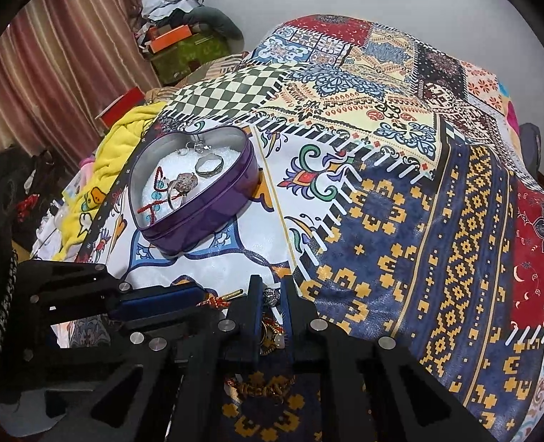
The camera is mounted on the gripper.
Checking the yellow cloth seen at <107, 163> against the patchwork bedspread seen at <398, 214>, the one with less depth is the patchwork bedspread.
